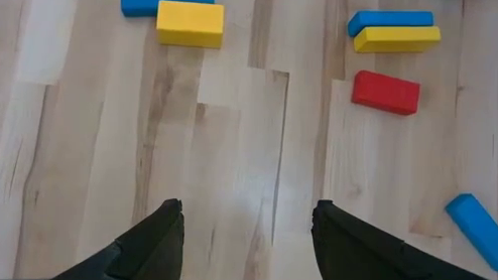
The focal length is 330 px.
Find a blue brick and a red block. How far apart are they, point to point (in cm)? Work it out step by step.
Blue brick: at (368, 18), depth ≈ 31.4 cm
Red block: at (383, 93), depth ≈ 31.6 cm
Difference in the image plane ≈ 7.4 cm
Depth difference = 31.6 − 31.4 = 0.2 cm
Straight-line distance = √(difference in the image plane² + depth difference²) = √(7.4² + 0.2²) = 7.4 cm
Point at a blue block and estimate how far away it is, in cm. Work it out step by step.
Location: (489, 239)
Edge pixels: (472, 243), (496, 224)
Span in the image = √((496 − 472)² + (243 − 224)²) = 31 px
Real span ≈ 2.7 cm
Distance = focal length × real span ÷ span in the image = 330 × 2.7 ÷ 31 = 28.7 cm
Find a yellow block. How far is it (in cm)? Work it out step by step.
Location: (189, 21)
Edge pixels: (156, 21), (223, 27)
Span in the image = √((223 − 156)² + (27 − 21)²) = 67 px
Real span ≈ 6.0 cm
Distance = focal length × real span ÷ span in the image = 330 × 6.0 ÷ 67 = 29.6 cm
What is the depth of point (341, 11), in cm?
34.0
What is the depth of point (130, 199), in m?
0.301
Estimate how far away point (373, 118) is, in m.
0.326
